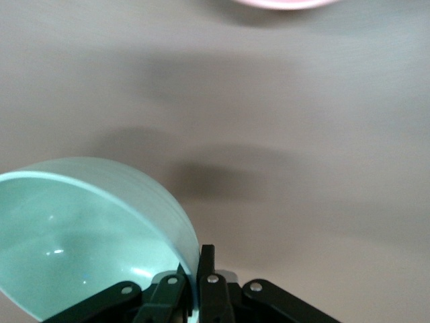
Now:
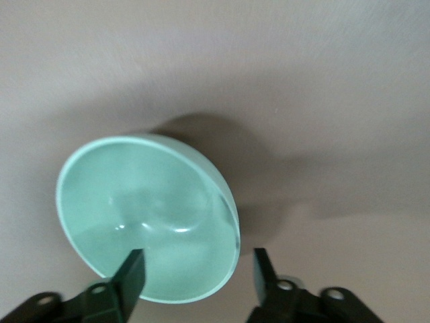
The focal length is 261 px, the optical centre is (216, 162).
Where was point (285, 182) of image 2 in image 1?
[54, 141]
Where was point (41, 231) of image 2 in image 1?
out of view
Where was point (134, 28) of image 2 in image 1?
out of view
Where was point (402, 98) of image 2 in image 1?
[127, 109]
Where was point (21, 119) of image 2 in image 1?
out of view
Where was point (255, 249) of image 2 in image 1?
on the gripper
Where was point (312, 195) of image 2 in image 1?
[71, 156]
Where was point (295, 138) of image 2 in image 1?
[62, 110]
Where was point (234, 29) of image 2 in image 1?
[27, 12]
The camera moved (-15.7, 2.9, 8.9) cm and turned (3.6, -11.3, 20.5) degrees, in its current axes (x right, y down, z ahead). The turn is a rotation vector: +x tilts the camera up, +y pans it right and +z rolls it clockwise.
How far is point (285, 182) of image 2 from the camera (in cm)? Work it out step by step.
Same point in image 1: (54, 141)
Lens distortion: small
Corrected for the turn = (54, 141) rotated by (-3.6, 11.3, -20.5) degrees = (122, 203)
Parallax in x = 122 - 285 = -163 px
Pixels from centre = 122 - 216 = -94 px
Depth = (focal length × move right - pixels from centre × move ahead) / parallax = (261 × (-15.7) - (-94) × 8.9) / (-163) = (-4097.7 - (-836.6)) / (-163) = -3261.1 / (-163) = 20.0 cm
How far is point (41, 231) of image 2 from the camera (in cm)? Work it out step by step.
Same point in image 1: out of view, so can't triangulate
Estimated depth ≈ 28.3 cm
